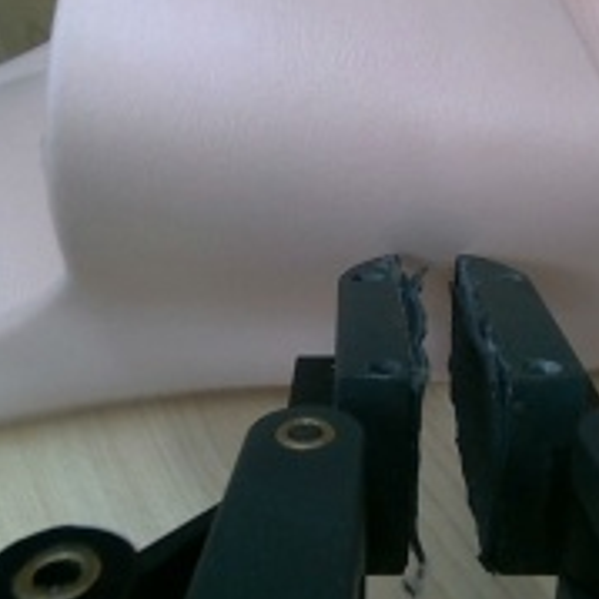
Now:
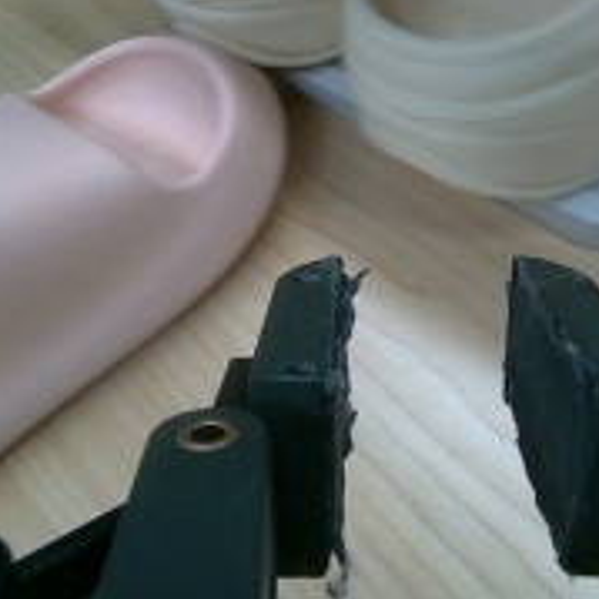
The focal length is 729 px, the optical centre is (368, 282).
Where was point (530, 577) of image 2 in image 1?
out of view
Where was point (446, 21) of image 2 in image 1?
out of view
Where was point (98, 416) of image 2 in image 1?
hidden
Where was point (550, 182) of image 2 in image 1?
out of view
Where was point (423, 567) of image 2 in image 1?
out of view
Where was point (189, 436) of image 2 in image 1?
on the gripper
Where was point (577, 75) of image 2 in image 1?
out of view
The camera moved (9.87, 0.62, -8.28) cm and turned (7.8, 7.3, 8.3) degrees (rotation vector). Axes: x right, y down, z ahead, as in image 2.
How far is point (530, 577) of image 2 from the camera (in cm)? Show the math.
Same point in image 1: out of view, so can't triangulate
Depth by eye: about 16.4 cm
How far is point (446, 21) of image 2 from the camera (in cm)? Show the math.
Same point in image 1: out of view, so can't triangulate
Depth by eye: about 20.2 cm
